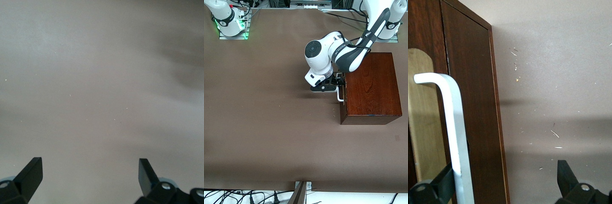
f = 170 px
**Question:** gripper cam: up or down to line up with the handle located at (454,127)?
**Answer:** Up.

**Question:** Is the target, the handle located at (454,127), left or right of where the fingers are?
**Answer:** Left.

